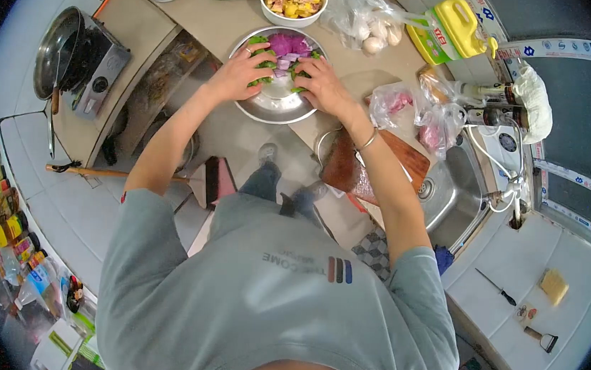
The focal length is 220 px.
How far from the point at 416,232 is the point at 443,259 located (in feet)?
1.959

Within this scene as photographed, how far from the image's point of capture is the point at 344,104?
1.289 feet

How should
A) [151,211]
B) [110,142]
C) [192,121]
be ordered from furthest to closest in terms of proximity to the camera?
[110,142] > [192,121] > [151,211]

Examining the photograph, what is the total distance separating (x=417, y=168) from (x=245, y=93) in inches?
18.19

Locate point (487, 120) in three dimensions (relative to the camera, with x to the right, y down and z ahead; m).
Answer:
(0.473, -0.158, 0.367)

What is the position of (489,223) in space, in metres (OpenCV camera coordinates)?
(0.842, 0.172, 0.663)

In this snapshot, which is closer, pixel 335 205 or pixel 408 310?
pixel 408 310

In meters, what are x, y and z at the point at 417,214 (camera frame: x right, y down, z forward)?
(0.205, 0.049, 0.325)

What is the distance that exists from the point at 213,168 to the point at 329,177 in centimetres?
94.5

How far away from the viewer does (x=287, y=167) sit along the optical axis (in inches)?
52.27

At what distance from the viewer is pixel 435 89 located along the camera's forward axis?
1.534ft

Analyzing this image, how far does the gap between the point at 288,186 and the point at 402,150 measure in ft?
2.960

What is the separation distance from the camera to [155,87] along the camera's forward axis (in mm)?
822

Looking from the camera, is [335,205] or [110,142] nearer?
[110,142]

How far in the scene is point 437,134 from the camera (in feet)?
1.593

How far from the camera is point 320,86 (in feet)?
1.281

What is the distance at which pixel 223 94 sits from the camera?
0.377 meters

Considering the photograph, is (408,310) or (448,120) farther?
(448,120)

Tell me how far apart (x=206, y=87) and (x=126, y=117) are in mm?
801

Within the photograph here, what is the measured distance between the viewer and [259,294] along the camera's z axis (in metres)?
0.192

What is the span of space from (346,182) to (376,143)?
0.594 ft

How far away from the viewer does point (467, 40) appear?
283 millimetres

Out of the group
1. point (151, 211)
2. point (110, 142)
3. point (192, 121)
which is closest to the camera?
point (151, 211)
